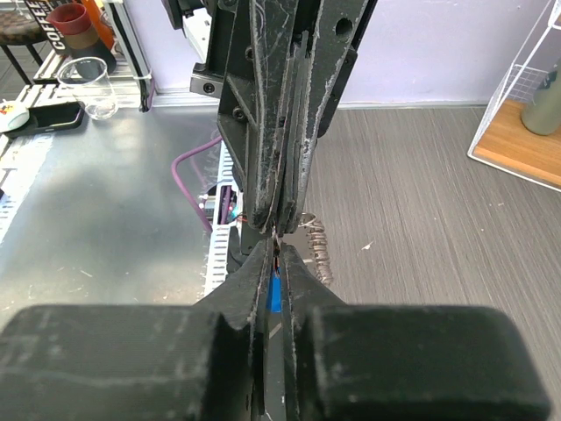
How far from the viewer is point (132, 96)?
2.407 feet

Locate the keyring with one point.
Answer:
[316, 249]

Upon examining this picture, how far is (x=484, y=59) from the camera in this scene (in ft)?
2.284

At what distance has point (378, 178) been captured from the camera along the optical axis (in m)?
0.596

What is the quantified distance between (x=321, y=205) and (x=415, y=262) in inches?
6.62

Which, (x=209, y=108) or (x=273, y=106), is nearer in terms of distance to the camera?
(x=273, y=106)

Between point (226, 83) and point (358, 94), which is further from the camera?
point (358, 94)

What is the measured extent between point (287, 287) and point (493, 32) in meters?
0.772

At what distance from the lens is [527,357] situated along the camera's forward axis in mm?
32

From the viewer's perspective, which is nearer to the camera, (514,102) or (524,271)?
(524,271)

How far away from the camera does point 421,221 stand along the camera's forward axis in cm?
54.4

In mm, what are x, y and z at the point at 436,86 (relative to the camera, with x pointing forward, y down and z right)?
(752, -273, 340)

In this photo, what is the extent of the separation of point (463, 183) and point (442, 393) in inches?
24.91

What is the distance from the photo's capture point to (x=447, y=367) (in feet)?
0.102

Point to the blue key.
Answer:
[274,295]

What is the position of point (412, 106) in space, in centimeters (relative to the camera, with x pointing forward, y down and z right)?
(70.2, -21.2, 26.8)

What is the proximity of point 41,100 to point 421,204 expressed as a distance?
797mm

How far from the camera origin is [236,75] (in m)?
0.162

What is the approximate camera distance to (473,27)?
0.640 meters
